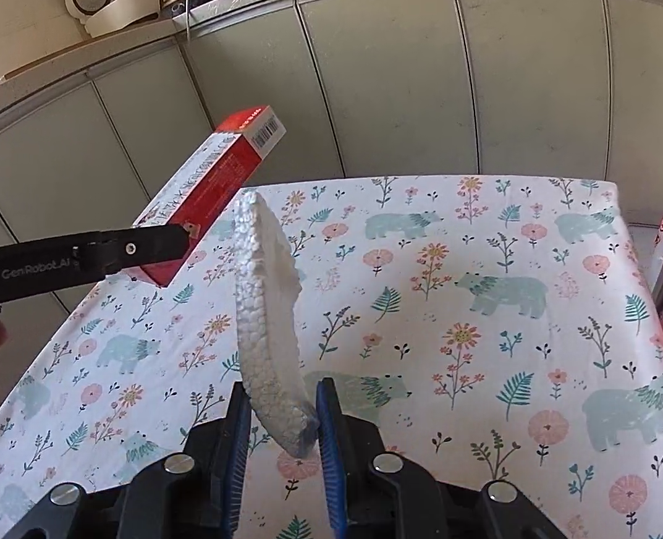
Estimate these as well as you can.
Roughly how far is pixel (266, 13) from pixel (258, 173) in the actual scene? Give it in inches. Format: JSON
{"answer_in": 20.4}
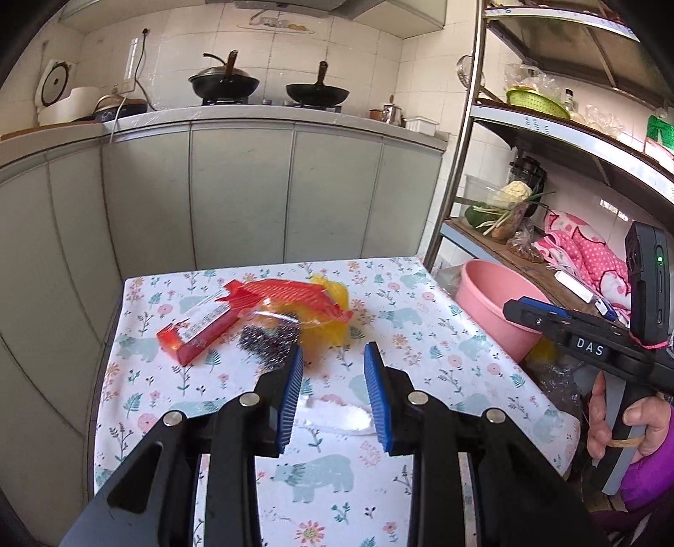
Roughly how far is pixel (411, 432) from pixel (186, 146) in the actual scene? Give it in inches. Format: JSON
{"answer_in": 40.0}
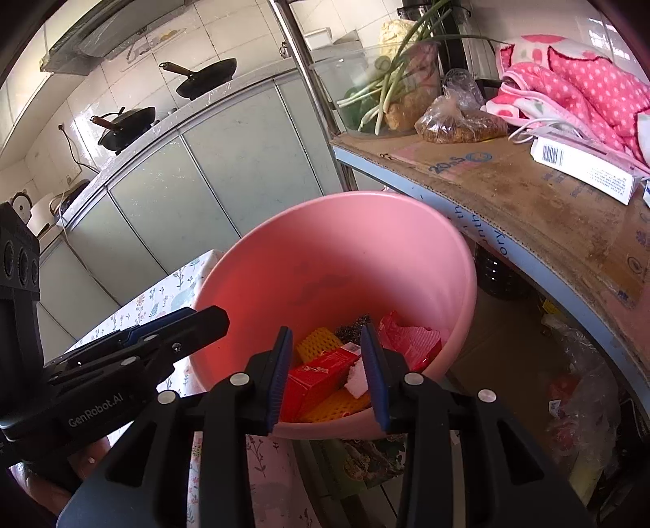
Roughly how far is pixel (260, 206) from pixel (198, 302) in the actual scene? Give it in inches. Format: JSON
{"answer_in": 33.2}
